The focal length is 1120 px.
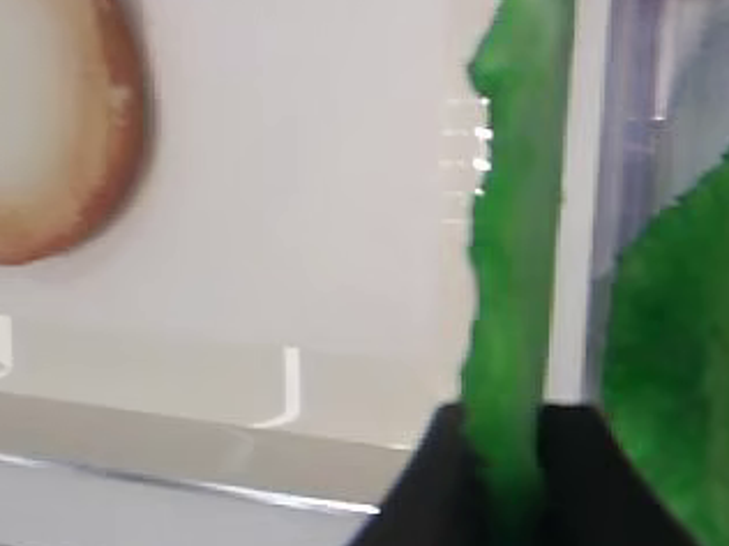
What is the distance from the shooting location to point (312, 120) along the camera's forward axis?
0.998 ft

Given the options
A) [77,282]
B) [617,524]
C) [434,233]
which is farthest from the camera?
[77,282]

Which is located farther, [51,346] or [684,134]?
[51,346]

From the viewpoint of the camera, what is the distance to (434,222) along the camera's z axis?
29.9cm

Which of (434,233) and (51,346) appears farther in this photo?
(51,346)

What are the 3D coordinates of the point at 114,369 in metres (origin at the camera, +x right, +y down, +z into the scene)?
(-0.069, 0.027, 0.332)

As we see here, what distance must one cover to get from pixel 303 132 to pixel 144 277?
6.2 cm

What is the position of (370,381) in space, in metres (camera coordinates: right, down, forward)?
(0.002, 0.030, 0.311)

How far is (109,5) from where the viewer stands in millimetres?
304

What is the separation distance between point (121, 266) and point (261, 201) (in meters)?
0.045

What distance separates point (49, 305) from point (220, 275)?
0.169 feet

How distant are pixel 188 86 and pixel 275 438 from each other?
0.325 ft

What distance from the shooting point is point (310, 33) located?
30.1cm

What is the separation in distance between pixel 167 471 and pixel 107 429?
0.087ft

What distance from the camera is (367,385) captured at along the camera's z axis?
311 mm

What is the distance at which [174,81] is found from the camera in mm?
314

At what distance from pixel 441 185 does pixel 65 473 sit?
0.464ft

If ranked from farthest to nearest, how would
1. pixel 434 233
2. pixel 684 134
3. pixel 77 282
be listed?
pixel 77 282
pixel 434 233
pixel 684 134

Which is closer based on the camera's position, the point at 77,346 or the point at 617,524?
the point at 617,524

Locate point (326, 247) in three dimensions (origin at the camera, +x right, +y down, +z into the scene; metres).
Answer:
(-0.010, -0.007, 0.308)

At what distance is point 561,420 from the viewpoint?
0.112m

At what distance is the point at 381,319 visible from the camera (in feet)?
1.008

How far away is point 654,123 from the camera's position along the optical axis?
0.279 m
